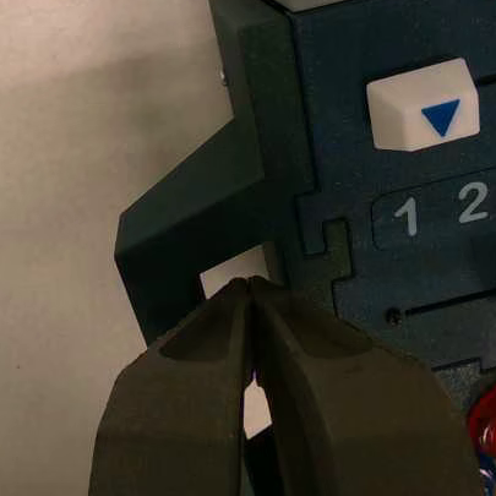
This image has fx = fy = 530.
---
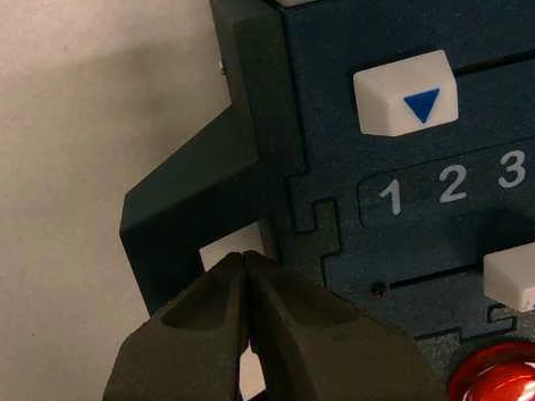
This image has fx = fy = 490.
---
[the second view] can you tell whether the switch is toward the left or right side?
Right
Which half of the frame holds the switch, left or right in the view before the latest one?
Right
